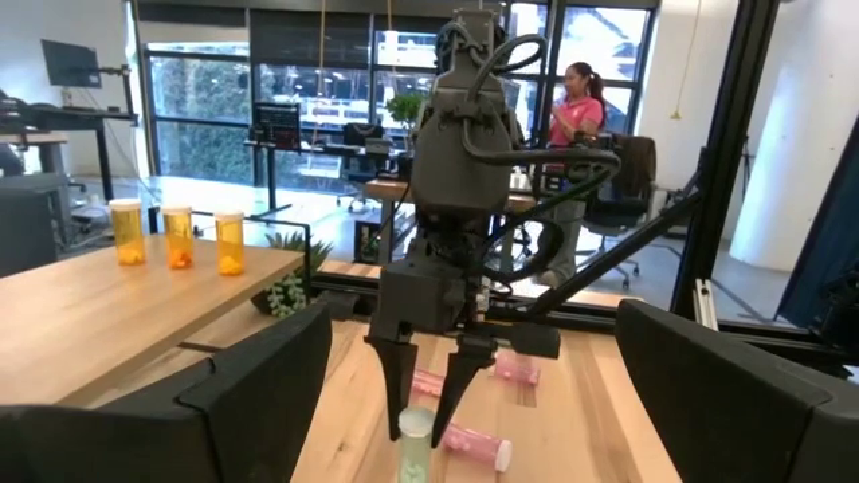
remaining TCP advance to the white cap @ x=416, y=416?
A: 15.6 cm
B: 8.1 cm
A

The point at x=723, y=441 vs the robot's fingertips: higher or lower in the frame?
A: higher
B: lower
B

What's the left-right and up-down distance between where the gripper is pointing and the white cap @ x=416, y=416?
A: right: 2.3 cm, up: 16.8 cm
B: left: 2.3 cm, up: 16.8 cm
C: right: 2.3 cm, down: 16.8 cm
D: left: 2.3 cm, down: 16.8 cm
D

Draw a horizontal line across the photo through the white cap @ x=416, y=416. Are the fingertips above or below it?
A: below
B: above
B

